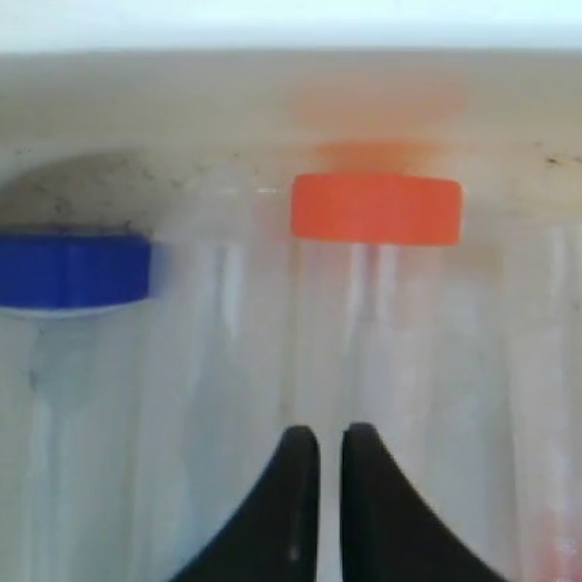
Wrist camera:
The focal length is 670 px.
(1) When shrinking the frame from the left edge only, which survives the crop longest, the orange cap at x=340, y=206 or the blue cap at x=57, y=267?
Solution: the orange cap
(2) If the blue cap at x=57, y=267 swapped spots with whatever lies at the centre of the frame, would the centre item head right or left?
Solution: left
